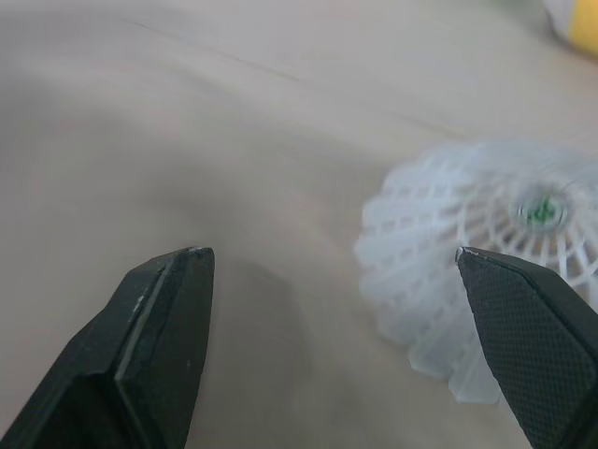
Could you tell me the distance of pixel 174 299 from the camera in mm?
69

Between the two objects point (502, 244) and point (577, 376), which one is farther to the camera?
point (502, 244)

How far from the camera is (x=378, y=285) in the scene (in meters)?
0.110

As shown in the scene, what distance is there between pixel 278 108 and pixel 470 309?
0.372 feet

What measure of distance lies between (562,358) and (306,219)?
0.250 ft

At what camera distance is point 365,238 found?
11.9 centimetres

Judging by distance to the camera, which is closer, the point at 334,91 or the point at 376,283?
the point at 376,283

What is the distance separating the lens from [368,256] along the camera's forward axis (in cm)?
11.5

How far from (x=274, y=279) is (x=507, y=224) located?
0.083 meters

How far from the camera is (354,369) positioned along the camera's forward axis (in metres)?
0.092

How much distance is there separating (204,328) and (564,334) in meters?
0.071

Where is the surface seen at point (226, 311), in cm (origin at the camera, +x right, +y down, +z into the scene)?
(-2.0, 2.4, 9.9)

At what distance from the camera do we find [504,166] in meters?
0.139

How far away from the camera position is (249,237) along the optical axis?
11.4 centimetres

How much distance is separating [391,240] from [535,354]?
57mm

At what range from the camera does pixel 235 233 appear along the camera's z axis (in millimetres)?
115

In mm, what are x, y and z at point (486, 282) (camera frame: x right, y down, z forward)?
(44, 14, 87)

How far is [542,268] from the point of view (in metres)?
0.077

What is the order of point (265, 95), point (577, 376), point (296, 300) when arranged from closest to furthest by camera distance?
point (577, 376) → point (296, 300) → point (265, 95)

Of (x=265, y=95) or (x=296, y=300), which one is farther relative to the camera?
(x=265, y=95)

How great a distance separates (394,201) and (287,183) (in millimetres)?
38

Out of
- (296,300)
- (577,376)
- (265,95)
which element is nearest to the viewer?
(577,376)

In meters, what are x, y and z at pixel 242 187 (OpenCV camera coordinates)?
(-0.020, -0.013, 0.128)
